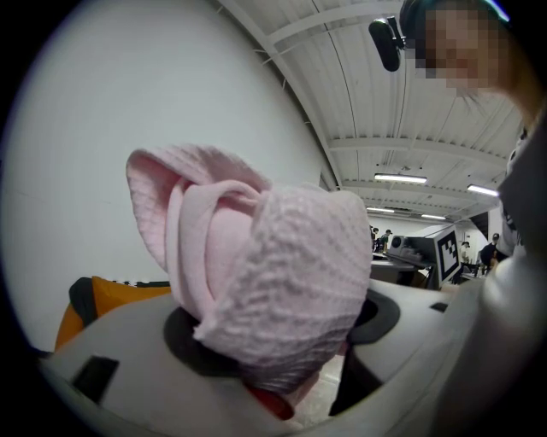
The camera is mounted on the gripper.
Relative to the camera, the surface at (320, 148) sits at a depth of 2623 mm.
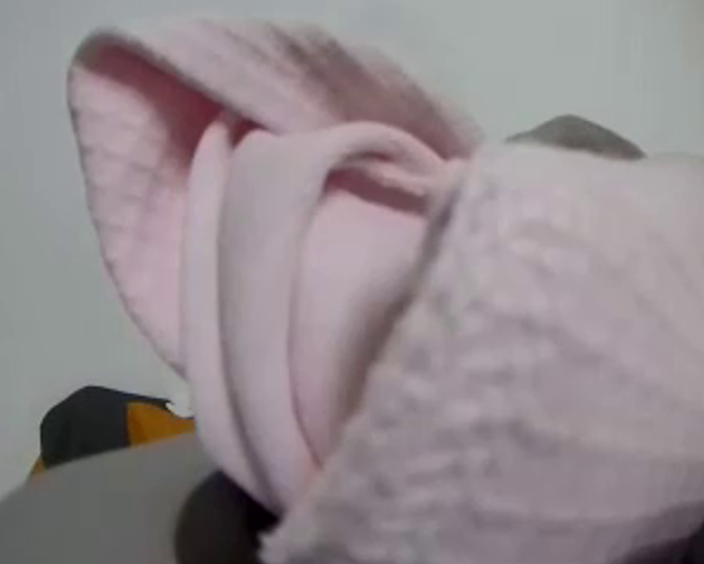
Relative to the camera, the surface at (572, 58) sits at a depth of 623 mm.
